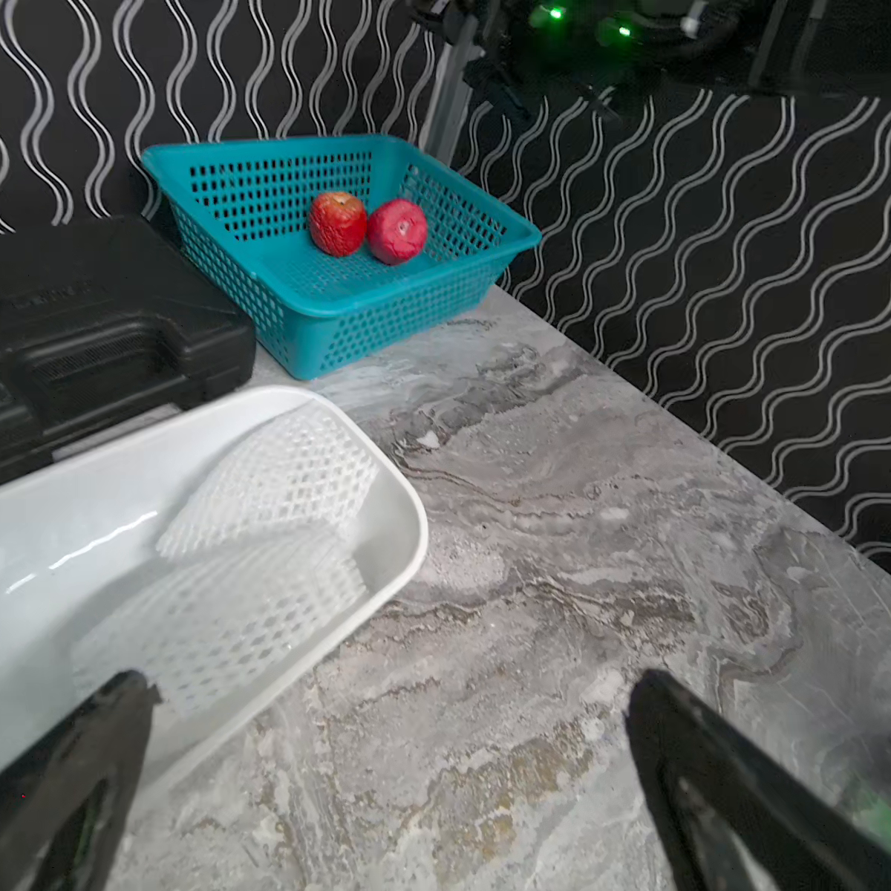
Q: Operator check: the teal basket at pixel (328, 307) left or right of TCP?
a) left
b) right
A: a
Q: From the fingertips, how far forward (along the gripper axis) is the teal basket at pixel (328, 307)?
a) 20.1 cm
b) 30.3 cm
A: b
